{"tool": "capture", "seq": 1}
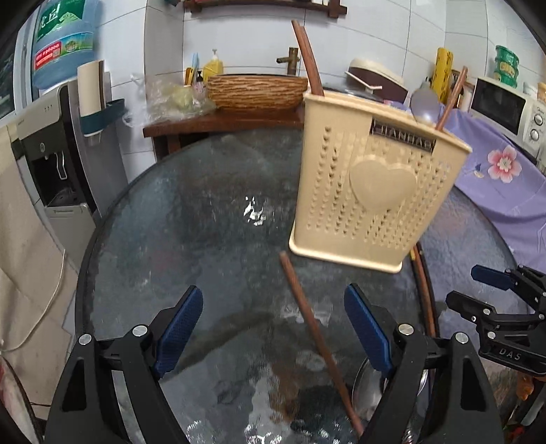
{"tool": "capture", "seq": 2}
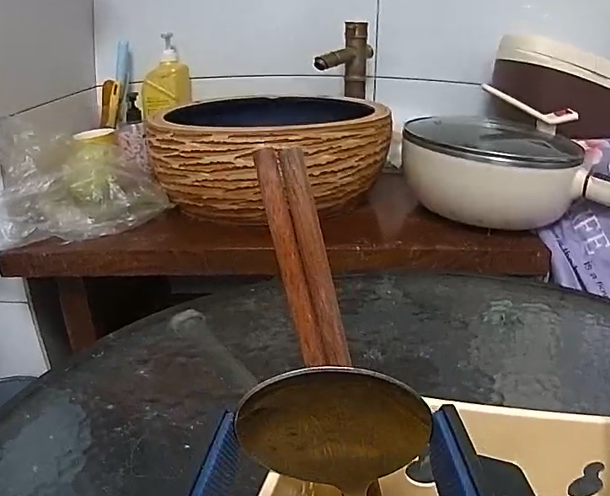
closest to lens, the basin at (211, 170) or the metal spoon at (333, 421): metal spoon
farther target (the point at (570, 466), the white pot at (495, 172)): white pot at (495, 172)
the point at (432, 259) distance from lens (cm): 66.3
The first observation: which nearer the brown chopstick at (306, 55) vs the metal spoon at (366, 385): metal spoon
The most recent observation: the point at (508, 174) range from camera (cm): 63.9
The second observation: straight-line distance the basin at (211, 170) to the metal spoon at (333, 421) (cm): 59.4
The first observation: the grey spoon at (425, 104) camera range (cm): 14.5
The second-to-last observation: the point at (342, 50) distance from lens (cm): 80.2
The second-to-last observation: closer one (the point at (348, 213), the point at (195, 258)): point at (348, 213)
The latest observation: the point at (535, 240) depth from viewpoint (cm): 68.9
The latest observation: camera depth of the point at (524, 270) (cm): 66.7
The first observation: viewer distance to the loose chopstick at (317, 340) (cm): 15.7
